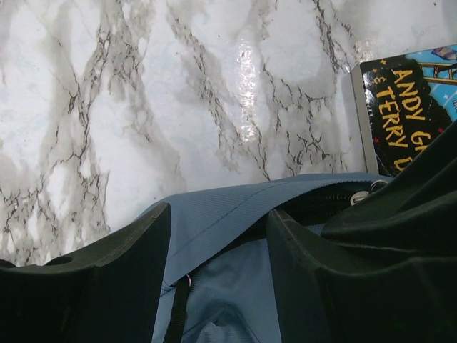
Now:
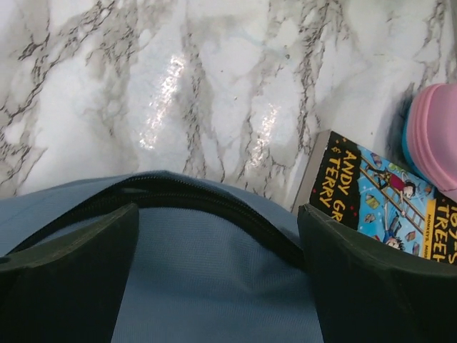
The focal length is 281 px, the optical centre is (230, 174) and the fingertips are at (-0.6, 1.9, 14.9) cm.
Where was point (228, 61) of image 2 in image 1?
[221, 23]
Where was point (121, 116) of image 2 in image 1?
[150, 121]
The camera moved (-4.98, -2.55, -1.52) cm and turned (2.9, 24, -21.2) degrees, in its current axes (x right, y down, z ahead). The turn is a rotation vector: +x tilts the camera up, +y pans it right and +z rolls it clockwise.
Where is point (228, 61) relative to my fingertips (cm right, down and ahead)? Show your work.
Same point in image 1: (221, 23)
Lens distortion: small
With the camera's turn undone = (221, 23) rotated by (-2.9, -24, 21.2) degrees = (157, 17)
Parallax in x = 157 - 228 = -71 px
Pixels from centre = 157 - 230 = -73 px
Depth = (focal length × move right - pixels from centre × move ahead) / parallax = (281 × (-4.98) - (-73) × (-1.52)) / (-71) = (-1399.38 - 110.96) / (-71) = -1510.34 / (-71) = 21.3 cm
Right of the camera = (x - centre x) × depth / focal length = (228 - 230) × 21.3 / 281 = -0.2 cm
Down from the camera = (y - centre y) × depth / focal length = (61 - 174) × 21.3 / 281 = -8.6 cm
From the fingertips = (right, down, depth) - fingertips = (-0.2, -8.6, 21.3) - (-0.6, 1.9, 14.9) = (0.4, -10.5, 6.4) cm
Between the fingers? no
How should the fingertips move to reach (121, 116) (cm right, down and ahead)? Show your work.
Same point in image 1: (150, 121)
Lens distortion: small
With the camera's turn undone = (150, 121) rotated by (-2.9, -24, 21.2) degrees = (32, 70)
Parallax in x = 32 - 121 = -89 px
Pixels from centre = 32 - 230 = -198 px
Depth = (focal length × move right - pixels from centre × move ahead) / parallax = (281 × (-4.98) - (-198) × (-1.52)) / (-89) = (-1399.38 - 300.96) / (-89) = -1700.34 / (-89) = 19.1 cm
Right of the camera = (x - centre x) × depth / focal length = (121 - 230) × 19.1 / 281 = -7.4 cm
Down from the camera = (y - centre y) × depth / focal length = (116 - 174) × 19.1 / 281 = -3.9 cm
From the fingertips = (right, down, depth) - fingertips = (-7.4, -3.9, 19.1) - (-0.6, 1.9, 14.9) = (-6.8, -5.8, 4.2) cm
Between the fingers? no
